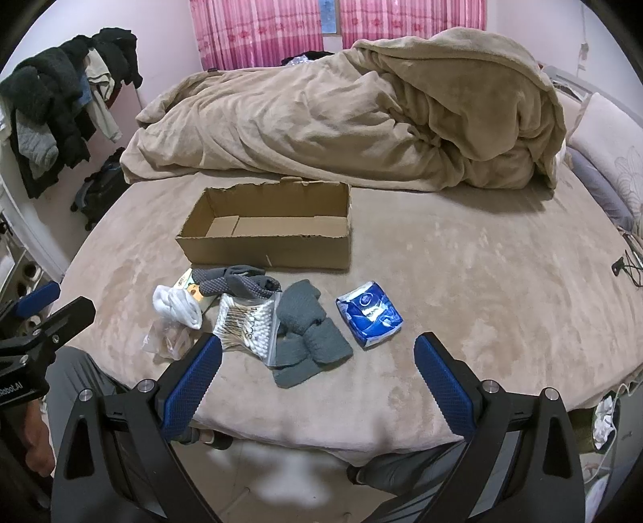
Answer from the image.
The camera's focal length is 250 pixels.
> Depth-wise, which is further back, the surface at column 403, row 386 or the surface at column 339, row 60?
The surface at column 339, row 60
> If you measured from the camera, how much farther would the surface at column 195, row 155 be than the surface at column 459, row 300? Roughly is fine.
22 centimetres
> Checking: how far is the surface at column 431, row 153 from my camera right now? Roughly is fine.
45 centimetres
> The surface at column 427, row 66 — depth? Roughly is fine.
29 centimetres
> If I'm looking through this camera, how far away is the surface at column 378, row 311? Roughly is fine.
29 centimetres
